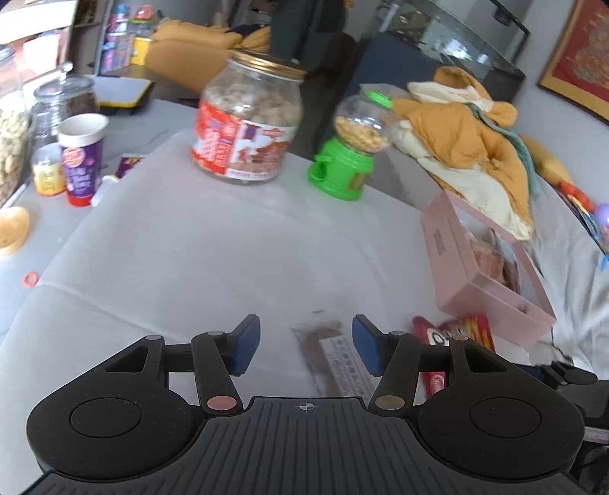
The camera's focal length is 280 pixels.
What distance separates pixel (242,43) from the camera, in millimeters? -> 1085 mm
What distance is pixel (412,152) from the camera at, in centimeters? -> 97.5 cm
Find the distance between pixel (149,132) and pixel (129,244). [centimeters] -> 47.7 cm
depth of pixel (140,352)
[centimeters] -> 7.9 cm
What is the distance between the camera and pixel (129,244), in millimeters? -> 196 mm
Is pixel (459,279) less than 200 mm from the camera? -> No
